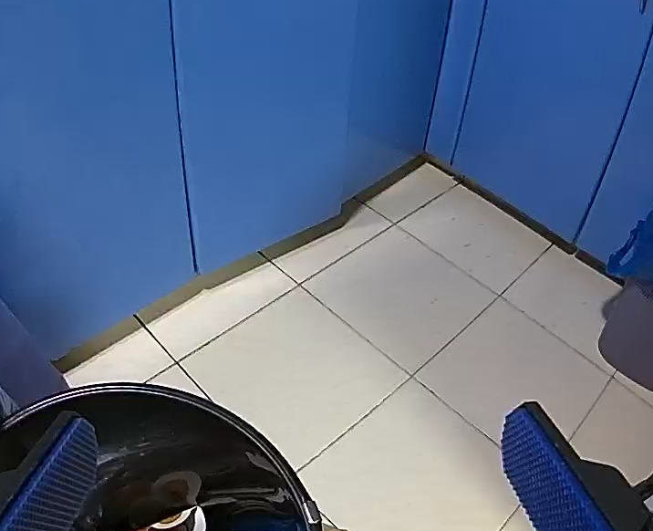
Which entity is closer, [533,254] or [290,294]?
[290,294]

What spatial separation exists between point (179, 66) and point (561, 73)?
767mm

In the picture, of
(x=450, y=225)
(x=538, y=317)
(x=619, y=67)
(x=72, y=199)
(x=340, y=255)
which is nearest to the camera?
(x=72, y=199)

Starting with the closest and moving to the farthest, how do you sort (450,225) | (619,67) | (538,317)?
(619,67) < (538,317) < (450,225)

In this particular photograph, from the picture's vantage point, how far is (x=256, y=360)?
97.6cm

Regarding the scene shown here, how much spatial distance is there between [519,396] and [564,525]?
0.948m

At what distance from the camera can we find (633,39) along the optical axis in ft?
2.915

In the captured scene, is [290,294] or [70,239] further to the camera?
[290,294]

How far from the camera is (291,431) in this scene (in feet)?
2.884

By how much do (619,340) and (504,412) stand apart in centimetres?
29.0

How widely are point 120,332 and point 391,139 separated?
72.9 centimetres

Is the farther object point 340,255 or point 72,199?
point 340,255

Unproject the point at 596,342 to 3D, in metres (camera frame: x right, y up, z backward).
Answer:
(0.561, -0.160, -1.060)

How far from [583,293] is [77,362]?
1.055 meters

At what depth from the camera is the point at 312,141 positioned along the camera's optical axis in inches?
41.39

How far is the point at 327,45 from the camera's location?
926 millimetres

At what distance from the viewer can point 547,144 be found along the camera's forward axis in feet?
3.793

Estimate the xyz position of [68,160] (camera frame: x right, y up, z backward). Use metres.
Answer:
(-0.352, 0.145, -0.703)

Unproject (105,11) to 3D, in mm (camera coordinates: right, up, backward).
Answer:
(-277, 322, -618)

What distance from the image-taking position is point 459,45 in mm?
1193

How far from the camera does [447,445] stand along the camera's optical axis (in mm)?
879

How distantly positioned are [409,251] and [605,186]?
457 mm

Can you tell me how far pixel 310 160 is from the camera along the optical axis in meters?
1.082
